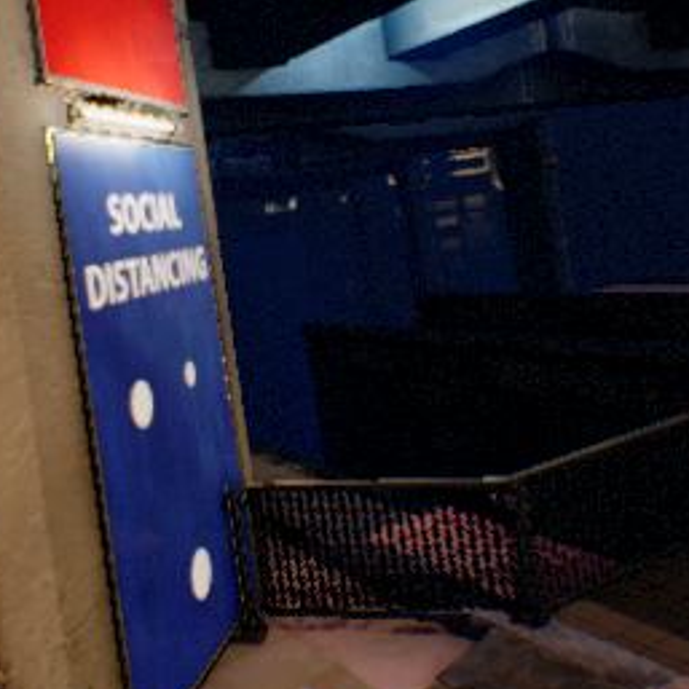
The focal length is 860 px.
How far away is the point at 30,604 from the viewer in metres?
5.31

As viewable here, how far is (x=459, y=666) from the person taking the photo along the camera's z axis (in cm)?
711

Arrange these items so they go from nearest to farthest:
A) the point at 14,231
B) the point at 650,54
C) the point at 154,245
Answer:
the point at 14,231 → the point at 154,245 → the point at 650,54

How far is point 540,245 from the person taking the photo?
49.5 meters

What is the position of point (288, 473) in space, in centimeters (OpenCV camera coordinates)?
(-90, 178, 1302)

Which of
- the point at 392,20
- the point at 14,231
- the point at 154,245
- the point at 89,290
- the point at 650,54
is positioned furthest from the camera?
the point at 650,54

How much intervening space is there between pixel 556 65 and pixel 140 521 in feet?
86.0

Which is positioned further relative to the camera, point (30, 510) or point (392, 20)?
point (392, 20)

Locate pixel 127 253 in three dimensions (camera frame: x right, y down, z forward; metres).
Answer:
(-1.71, -0.74, 6.50)

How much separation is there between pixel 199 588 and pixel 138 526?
124 cm

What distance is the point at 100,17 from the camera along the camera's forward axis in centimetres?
632

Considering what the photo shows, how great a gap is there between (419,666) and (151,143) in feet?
15.7

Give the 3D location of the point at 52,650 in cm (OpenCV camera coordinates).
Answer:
(-180, 181, 541)

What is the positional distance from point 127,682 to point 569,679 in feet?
10.0

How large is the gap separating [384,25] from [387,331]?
8.67 m

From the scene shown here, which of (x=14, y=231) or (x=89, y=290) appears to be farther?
(x=89, y=290)

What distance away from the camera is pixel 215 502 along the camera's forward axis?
25.8 ft

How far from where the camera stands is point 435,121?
43.5m

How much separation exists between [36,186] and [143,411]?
1990 millimetres

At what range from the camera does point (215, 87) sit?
20.7m

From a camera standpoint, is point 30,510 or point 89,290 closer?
point 30,510

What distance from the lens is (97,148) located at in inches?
242

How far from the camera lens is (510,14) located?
2017 centimetres
